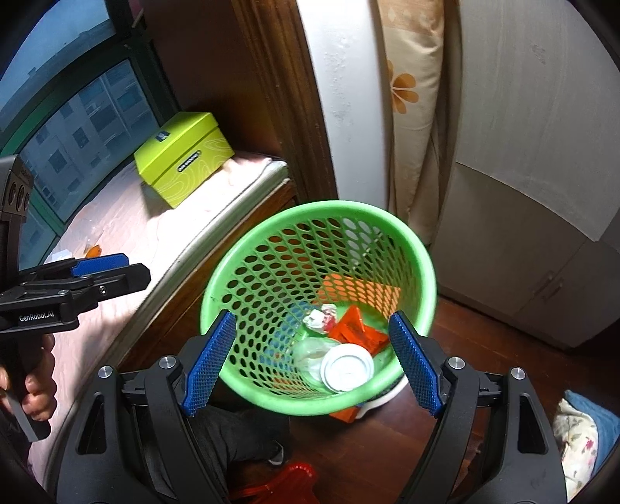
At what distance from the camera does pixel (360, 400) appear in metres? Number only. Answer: 0.16
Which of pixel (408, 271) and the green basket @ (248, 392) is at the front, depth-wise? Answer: green basket @ (248, 392)
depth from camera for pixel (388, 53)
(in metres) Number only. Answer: 0.35
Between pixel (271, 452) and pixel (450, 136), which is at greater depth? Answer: pixel (450, 136)
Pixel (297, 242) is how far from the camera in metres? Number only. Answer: 0.37
